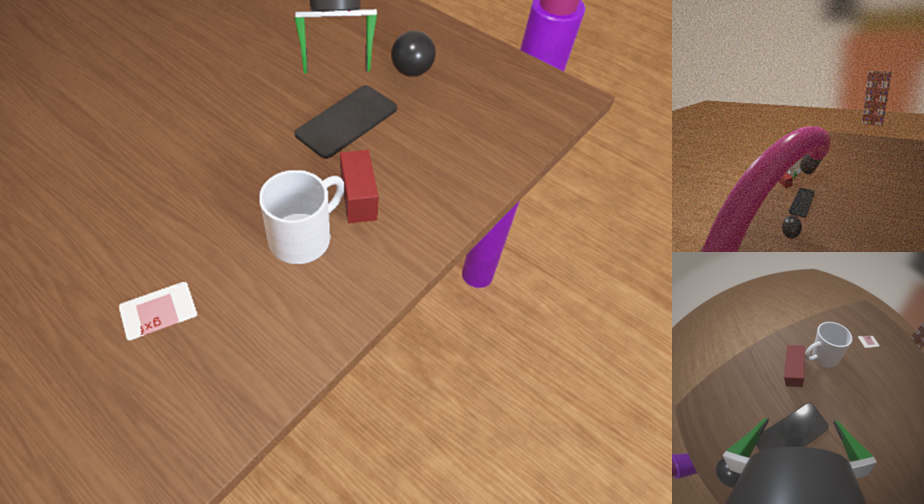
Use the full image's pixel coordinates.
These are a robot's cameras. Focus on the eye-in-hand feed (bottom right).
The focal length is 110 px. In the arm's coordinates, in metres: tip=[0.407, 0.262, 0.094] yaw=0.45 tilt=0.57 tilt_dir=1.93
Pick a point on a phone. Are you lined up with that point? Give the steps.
Phone: pixel (794, 429)
Going straight down, the gripper lands at: (798, 423)
Error right in the picture ≈ -0.007 m
Error up in the picture ≈ -0.013 m
Picture right, in the arm's axes = (cos(yaw), sin(yaw)) = (cos(0.45), sin(0.45)) = (0.900, 0.435)
Picture up, in the arm's axes = (-sin(yaw), cos(yaw)) = (-0.435, 0.900)
Move = error right · picture right + error up · picture up = -0.007 · (0.900, 0.435) + (-0.013) · (-0.435, 0.900) = (-0.001, -0.015) m
New position = tip + move = (0.407, 0.262) + (-0.001, -0.015) = (0.406, 0.247) m
Distance to move = √((-0.001)² + (-0.015)²) = 0.015 m
Lined up (within 0.02 m)? 0.015 < 0.02, so yes
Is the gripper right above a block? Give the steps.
Block: pixel (794, 366)
Going straight down, the gripper lands at: (798, 423)
Error right in the picture ≈ -0.014 m
Error up in the picture ≈ 0.112 m
Picture right, in the arm's axes = (cos(yaw), sin(yaw)) = (cos(0.45), sin(0.45)) = (0.900, 0.435)
Picture up, in the arm's axes = (-sin(yaw), cos(yaw)) = (-0.435, 0.900)
Move = error right · picture right + error up · picture up = -0.014 · (0.900, 0.435) + 0.112 · (-0.435, 0.900) = (-0.061, 0.095) m
New position = tip + move = (0.407, 0.262) + (-0.061, 0.095) = (0.346, 0.357) m
Distance to move = √((-0.061)² + 0.095²) = 0.113 m
Lined up (within 0.02 m)? 0.113 ≥ 0.02, so no
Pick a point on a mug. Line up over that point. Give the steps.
Mug: pixel (827, 350)
Going straight down, the gripper lands at: (798, 423)
Error right in the picture ≈ 0.054 m
Error up in the picture ≈ 0.149 m
Picture right, in the arm's axes = (cos(yaw), sin(yaw)) = (cos(0.45), sin(0.45)) = (0.900, 0.435)
Picture up, in the arm's axes = (-sin(yaw), cos(yaw)) = (-0.435, 0.900)
Move = error right · picture right + error up · picture up = 0.054 · (0.900, 0.435) + 0.149 · (-0.435, 0.900) = (-0.016, 0.158) m
New position = tip + move = (0.407, 0.262) + (-0.016, 0.158) = (0.391, 0.420) m
Distance to move = √((-0.016)² + 0.158²) = 0.159 m
Lined up to begin with (within 0.02 m)? 0.159 ≥ 0.02, so no
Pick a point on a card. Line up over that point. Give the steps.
Card: pixel (868, 341)
Going straight down, the gripper lands at: (798, 423)
Error right in the picture ≈ 0.250 m
Error up in the picture ≈ 0.272 m
Picture right, in the arm's axes = (cos(yaw), sin(yaw)) = (cos(0.45), sin(0.45)) = (0.900, 0.435)
Picture up, in the arm's axes = (-sin(yaw), cos(yaw)) = (-0.435, 0.900)
Move = error right · picture right + error up · picture up = 0.250 · (0.900, 0.435) + 0.272 · (-0.435, 0.900) = (0.107, 0.354) m
New position = tip + move = (0.407, 0.262) + (0.107, 0.354) = (0.514, 0.616) m
Distance to move = √(0.107² + 0.354²) = 0.370 m
Lined up to begin with (within 0.02 m)? 0.370 ≥ 0.02, so no
